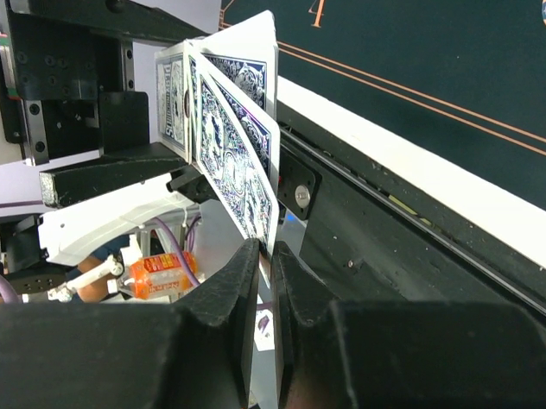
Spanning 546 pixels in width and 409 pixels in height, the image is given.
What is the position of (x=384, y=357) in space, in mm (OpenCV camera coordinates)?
(10, 14, 31)

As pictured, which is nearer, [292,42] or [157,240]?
[292,42]

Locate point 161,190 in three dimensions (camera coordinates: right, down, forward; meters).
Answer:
(-0.132, -0.017, 0.403)

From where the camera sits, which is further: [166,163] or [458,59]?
[458,59]

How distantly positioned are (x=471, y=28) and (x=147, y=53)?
0.535 m

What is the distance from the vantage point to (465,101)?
0.256 metres

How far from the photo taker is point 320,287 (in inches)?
3.55

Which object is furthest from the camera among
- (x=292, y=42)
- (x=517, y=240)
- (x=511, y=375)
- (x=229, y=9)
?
(x=229, y=9)

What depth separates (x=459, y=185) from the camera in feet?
0.884

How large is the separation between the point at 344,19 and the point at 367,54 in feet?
0.172

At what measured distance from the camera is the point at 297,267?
0.107 m

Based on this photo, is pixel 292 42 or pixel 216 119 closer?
pixel 216 119

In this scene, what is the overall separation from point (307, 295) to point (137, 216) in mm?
387

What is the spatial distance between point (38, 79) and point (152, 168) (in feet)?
0.244

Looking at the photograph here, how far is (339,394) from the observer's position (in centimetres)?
3.5

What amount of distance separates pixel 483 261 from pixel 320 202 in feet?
0.636

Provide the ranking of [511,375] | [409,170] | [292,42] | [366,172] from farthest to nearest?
[292,42]
[366,172]
[409,170]
[511,375]

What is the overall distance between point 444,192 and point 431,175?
0.018m

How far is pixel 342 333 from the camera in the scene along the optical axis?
0.034m

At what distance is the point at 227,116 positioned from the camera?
146mm

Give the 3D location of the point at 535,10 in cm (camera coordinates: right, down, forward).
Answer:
(16.5, -12.2, 21.3)

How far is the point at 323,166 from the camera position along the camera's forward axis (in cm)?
41.0

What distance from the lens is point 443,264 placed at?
29.2 centimetres
